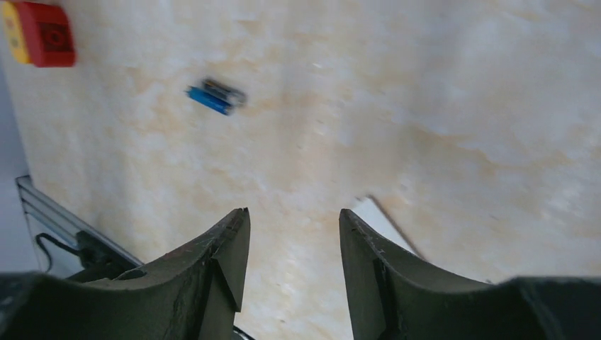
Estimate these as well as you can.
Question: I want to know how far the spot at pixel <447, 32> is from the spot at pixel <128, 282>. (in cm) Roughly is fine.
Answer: 18 cm.

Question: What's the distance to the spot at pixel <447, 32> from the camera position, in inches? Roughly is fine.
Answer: 6 in.

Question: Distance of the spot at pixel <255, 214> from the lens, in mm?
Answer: 269 mm.

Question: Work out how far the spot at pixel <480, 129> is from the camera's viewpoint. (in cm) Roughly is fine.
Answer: 16 cm.

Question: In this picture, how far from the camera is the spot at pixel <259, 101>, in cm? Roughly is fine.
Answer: 23 cm.

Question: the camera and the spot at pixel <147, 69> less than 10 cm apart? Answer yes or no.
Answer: No.

